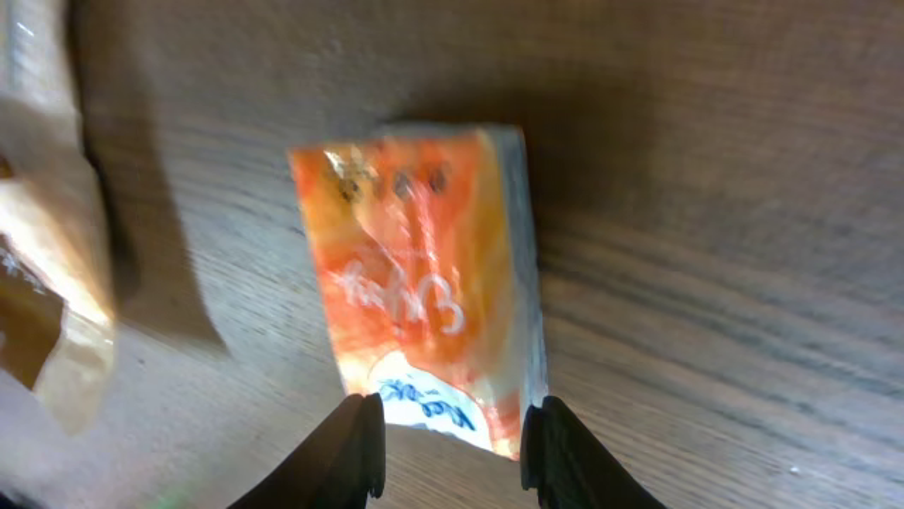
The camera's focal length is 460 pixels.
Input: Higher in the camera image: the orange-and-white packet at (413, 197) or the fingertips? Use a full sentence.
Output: The orange-and-white packet at (413, 197) is higher in the camera image.
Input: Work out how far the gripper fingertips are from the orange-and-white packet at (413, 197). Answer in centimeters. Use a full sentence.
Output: The gap between the jaw tips and the orange-and-white packet at (413, 197) is about 4.7 centimeters.
